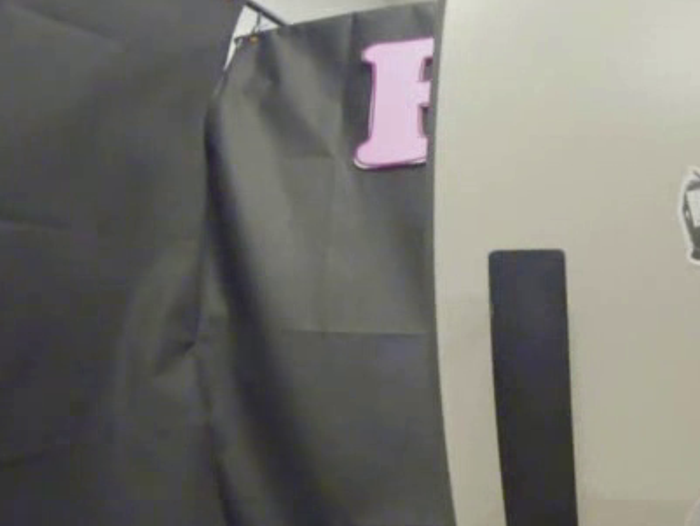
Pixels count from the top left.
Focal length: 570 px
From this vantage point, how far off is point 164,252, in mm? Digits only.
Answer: 1173
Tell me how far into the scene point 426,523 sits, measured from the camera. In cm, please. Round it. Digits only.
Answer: 100
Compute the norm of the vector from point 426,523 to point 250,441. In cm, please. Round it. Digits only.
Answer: 41
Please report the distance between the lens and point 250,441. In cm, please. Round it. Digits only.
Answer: 114
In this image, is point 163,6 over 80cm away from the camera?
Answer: Yes.
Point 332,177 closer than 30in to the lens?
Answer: No.
